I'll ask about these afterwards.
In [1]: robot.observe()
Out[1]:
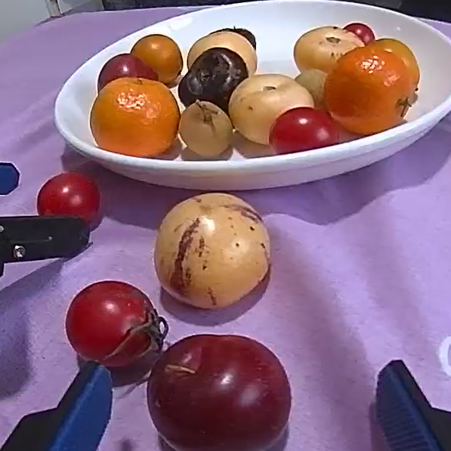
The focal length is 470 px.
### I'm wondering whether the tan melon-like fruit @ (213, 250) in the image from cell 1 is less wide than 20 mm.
no

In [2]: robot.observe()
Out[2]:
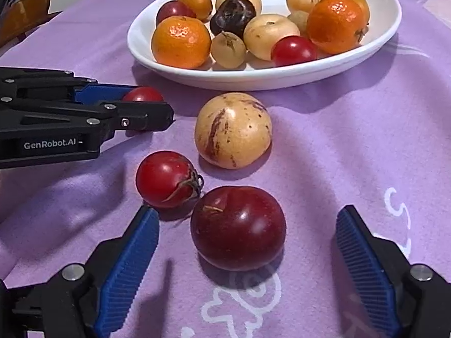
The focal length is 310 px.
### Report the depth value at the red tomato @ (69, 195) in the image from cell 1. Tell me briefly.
Somewhere near 211 mm.

